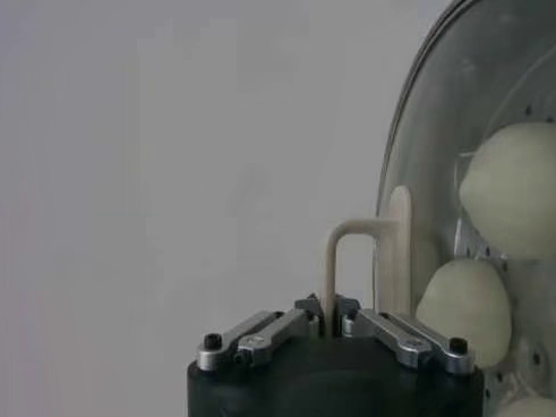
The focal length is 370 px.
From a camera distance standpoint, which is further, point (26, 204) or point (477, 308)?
point (26, 204)

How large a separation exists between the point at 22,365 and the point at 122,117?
342 mm

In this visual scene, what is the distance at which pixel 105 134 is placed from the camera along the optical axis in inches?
20.06

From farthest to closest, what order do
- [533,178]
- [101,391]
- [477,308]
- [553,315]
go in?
[101,391] > [477,308] > [553,315] > [533,178]

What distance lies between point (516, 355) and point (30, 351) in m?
0.55

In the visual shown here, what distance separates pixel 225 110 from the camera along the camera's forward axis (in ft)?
1.65

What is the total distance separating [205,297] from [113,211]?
0.541ft

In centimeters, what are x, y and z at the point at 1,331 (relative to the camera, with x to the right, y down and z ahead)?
(-35.0, 15.6, 50.2)

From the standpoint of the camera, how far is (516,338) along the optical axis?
230 millimetres

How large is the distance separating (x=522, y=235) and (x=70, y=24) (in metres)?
0.58

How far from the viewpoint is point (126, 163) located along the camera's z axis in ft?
1.67

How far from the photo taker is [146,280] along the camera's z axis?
503 millimetres

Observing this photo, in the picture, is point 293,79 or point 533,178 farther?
point 293,79

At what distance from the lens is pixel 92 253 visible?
50.6 centimetres

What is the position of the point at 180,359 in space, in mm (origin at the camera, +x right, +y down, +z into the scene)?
(-126, 197, 496)

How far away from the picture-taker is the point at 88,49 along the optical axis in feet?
1.68

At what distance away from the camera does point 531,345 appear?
0.22 meters

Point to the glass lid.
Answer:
(428, 171)
